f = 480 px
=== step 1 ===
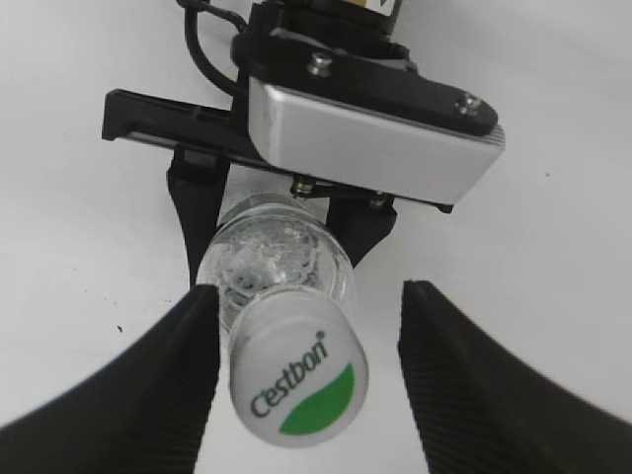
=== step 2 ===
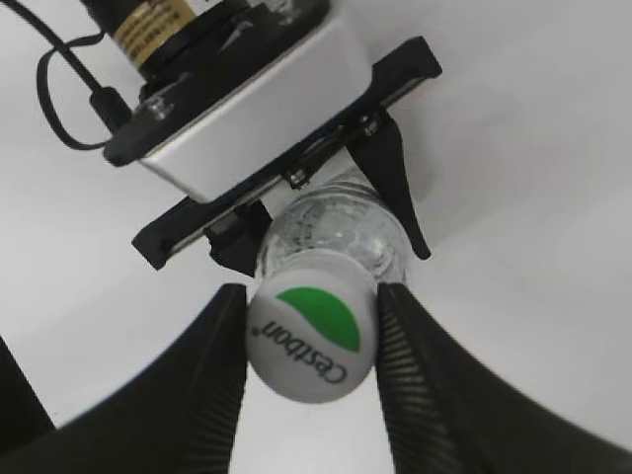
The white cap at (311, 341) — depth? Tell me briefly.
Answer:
Roughly 0.111 meters.
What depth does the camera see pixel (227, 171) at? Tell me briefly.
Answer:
The depth is 0.148 meters.
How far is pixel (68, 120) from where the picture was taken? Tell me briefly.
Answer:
About 0.302 meters.
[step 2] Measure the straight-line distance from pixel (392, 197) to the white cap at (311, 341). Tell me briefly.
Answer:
About 0.134 meters apart.
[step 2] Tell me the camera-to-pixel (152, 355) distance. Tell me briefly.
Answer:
That's 0.312 meters.
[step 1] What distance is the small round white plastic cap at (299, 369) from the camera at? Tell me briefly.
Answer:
About 0.111 meters.
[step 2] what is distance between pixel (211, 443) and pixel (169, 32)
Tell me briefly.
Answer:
My estimate is 0.156 meters.
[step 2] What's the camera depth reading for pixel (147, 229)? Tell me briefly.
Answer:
It's about 0.237 meters away.
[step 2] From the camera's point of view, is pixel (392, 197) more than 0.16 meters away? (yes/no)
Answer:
Yes.
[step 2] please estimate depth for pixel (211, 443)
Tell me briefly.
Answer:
Close to 0.084 meters.
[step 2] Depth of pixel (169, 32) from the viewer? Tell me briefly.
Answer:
Roughly 0.188 meters from the viewpoint.
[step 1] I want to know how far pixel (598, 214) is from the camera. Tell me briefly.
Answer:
The camera is 0.324 meters from pixel (598, 214).
